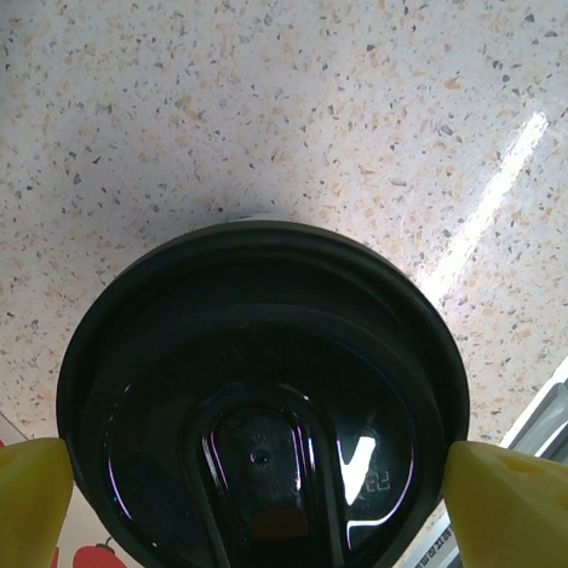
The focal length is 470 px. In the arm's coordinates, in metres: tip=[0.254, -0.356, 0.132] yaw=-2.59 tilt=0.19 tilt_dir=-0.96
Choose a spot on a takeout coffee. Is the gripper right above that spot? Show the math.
Takeout coffee: at (262, 315)
Where the gripper would land: (255, 463)
Offset right in the picture ≈ 0.001 m
Offset up in the picture ≈ 0.032 m
Picture right, in the arm's axes = (cos(yaw), sin(yaw)) = (cos(-2.59), sin(-2.59)) = (-0.852, -0.524)
Picture up, in the arm's axes = (-sin(yaw), cos(yaw)) = (0.524, -0.852)
Move = offset right * picture right + offset up * picture up = 0.001 * (-0.852, -0.524) + 0.032 * (0.524, -0.852) = (0.016, -0.028) m
New position = tip + move = (0.254, -0.356) + (0.016, -0.028) = (0.270, -0.384) m
Distance to move = sqrt(0.016^2 + (-0.028)^2) = 0.032 m
Lined up (within 0.02 m)? 0.032 >= 0.02, so no
